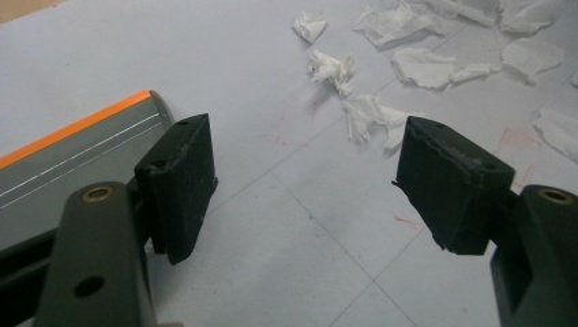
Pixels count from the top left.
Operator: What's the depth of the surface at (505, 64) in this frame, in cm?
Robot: It's about 24cm away.
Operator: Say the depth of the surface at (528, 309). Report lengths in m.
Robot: About 0.06m from the camera.
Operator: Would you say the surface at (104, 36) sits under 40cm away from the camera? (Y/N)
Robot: Y
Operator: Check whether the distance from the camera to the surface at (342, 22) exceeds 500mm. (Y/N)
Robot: N
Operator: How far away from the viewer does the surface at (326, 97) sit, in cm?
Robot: Close to 23cm.
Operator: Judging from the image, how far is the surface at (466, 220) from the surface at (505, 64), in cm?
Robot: Around 23cm, point to point.
